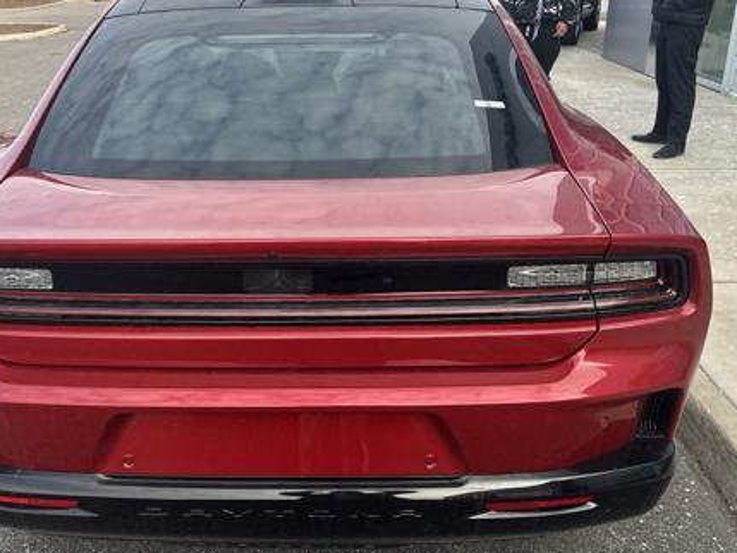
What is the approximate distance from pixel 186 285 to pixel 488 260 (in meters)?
0.64

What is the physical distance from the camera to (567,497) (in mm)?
1943

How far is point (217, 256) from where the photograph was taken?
1713 millimetres

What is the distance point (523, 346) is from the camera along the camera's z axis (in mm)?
1803

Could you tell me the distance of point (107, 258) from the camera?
1.72 meters

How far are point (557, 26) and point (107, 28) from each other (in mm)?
5403

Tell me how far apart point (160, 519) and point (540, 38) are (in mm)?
6353

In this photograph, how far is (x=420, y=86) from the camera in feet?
7.71

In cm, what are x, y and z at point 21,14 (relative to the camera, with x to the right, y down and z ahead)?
(-1113, -840, 2587)

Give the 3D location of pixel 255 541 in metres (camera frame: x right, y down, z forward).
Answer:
(-0.26, 0.60, 1.92)

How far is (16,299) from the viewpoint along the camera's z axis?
178 cm

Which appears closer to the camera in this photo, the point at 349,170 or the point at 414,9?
the point at 349,170

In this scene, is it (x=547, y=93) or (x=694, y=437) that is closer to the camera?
(x=547, y=93)

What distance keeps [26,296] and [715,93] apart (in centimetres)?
968

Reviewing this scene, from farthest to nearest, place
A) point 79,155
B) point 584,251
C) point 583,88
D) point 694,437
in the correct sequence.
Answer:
1. point 583,88
2. point 694,437
3. point 79,155
4. point 584,251

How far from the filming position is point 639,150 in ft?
23.1

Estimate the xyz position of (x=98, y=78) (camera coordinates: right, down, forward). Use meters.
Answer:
(-0.79, -0.58, 2.38)

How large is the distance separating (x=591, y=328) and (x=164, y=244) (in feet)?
3.03

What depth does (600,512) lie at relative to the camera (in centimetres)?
200

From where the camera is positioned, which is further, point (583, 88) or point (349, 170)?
point (583, 88)

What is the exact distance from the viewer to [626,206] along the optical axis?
195 centimetres

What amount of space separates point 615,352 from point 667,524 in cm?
114

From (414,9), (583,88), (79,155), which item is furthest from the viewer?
(583,88)
